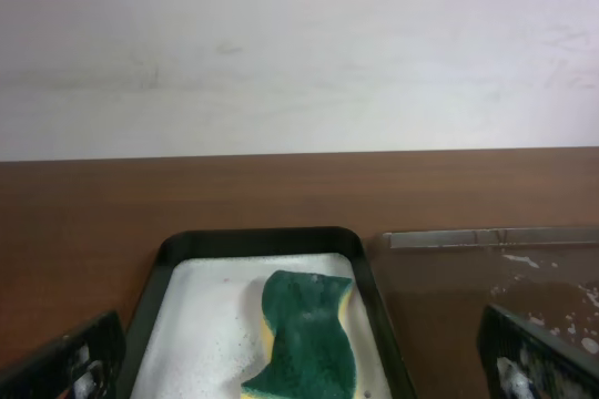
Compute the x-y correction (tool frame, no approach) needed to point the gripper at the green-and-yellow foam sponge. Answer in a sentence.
You point straight at the green-and-yellow foam sponge after moving 0.004m to the right and 0.130m down.
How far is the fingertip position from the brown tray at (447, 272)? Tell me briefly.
Straight-line range from the fingertips to the brown tray: 0.312m.
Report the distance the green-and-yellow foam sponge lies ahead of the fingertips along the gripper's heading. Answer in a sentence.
In the pointing direction, the distance still to close between the jaws and the green-and-yellow foam sponge is 0.089m.
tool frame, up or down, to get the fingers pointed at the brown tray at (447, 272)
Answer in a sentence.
In gripper coordinates, the vertical direction toward the brown tray at (447, 272) is down.
